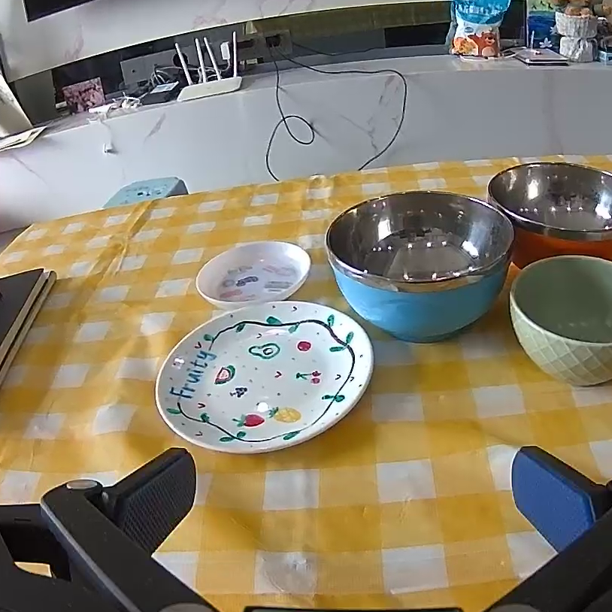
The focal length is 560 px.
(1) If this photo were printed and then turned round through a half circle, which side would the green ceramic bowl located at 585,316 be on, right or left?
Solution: left
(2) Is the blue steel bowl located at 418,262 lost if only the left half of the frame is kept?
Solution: yes
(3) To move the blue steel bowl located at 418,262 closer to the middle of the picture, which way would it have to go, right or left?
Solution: left
